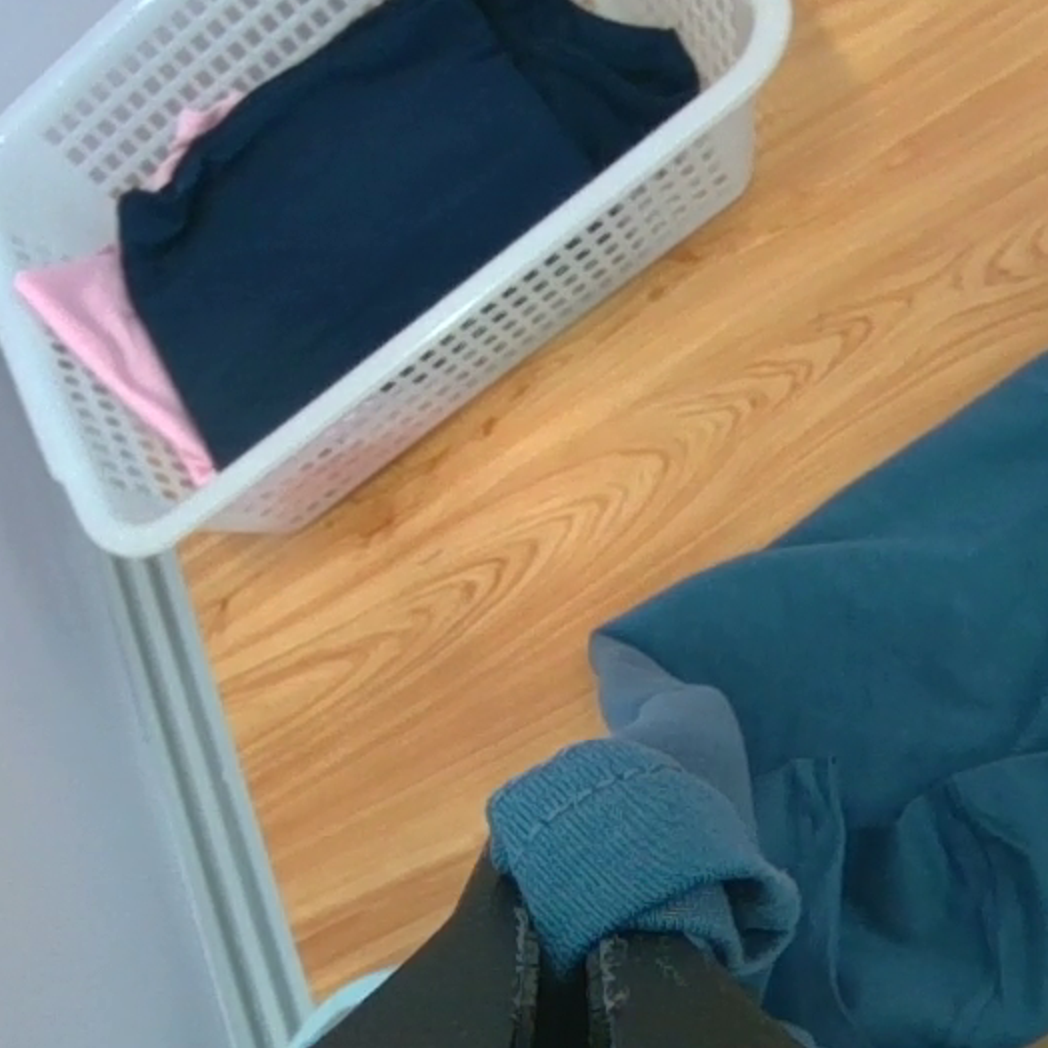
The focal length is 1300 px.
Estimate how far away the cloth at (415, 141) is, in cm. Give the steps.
Physical size: about 25.0 cm
Endpoints: (156, 345), (582, 10)
Size in pixels = sqrt((582 - 156)^2 + (345 - 10)^2) = 542 px
Distance from the camera = focal length * physical size / size in pixels = 1300 * 25.0 / 542 = 60.0 cm
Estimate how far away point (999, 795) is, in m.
0.45
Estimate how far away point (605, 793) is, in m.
0.12
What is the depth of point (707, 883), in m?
0.11
